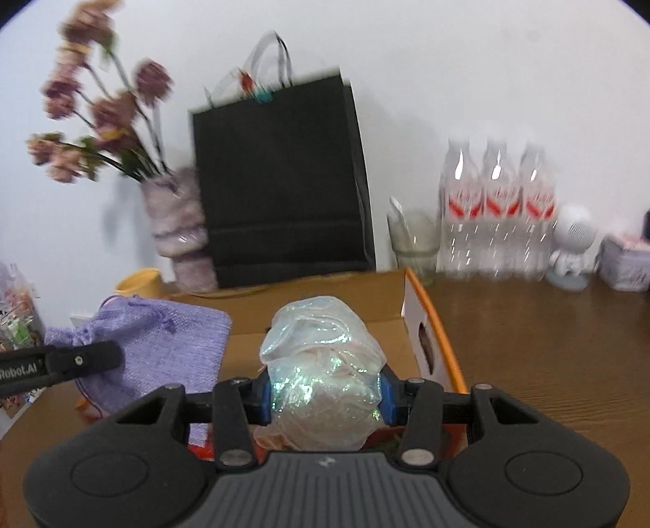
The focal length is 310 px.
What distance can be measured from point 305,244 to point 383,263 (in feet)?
0.550

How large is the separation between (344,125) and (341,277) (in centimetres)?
19.5

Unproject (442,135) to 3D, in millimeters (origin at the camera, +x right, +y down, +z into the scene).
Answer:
(186, -211, 445)

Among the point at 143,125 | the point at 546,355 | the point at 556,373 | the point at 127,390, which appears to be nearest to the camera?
the point at 127,390

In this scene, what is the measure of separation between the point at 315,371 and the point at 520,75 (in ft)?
1.757

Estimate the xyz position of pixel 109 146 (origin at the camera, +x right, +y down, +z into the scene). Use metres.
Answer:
(-0.336, -0.194, 0.374)

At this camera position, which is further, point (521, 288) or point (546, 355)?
point (521, 288)

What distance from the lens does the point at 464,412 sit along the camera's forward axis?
81mm

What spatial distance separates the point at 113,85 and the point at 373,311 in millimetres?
799

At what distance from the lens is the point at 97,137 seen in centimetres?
35.7

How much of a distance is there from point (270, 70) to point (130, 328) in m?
0.483

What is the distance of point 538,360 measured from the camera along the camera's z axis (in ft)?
0.907

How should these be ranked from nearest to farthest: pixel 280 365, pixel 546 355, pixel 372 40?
pixel 280 365, pixel 546 355, pixel 372 40

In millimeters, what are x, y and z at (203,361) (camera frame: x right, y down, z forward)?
(-86, 67, 199)

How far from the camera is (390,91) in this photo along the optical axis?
1.436 ft

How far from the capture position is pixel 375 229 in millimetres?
535

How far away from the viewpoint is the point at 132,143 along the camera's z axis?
40.4 centimetres

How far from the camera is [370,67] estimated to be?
429 millimetres

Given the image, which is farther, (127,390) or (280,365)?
(127,390)

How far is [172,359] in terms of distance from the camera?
0.626 ft

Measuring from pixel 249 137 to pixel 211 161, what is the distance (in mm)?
76

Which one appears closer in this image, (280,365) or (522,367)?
(280,365)

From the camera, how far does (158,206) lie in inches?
19.11
